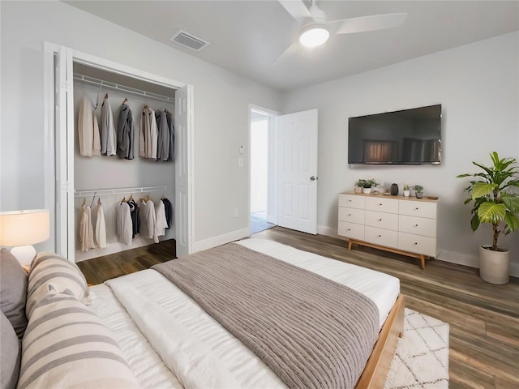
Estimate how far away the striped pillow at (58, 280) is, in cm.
102.8
